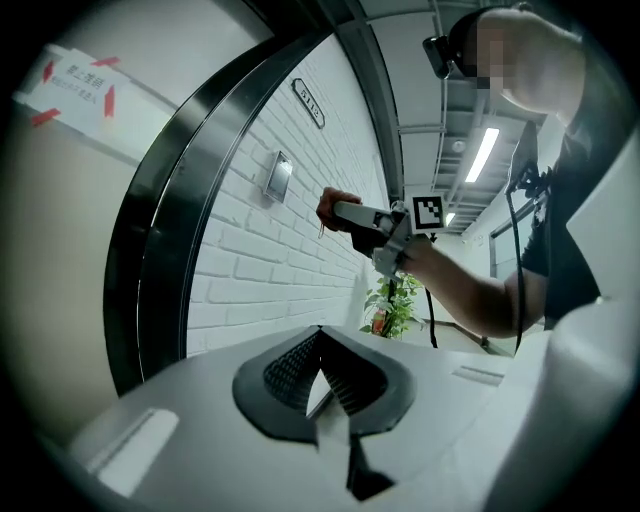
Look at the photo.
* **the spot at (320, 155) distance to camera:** 649 mm.
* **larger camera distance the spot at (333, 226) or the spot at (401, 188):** The spot at (401, 188).
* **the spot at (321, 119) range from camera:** 607 mm.
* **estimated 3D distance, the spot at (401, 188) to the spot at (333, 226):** 3644 mm.
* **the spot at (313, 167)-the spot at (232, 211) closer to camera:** The spot at (232, 211).
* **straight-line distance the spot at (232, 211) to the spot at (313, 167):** 434 mm.
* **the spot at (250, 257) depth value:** 398 mm.
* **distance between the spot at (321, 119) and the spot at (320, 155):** 205 mm.
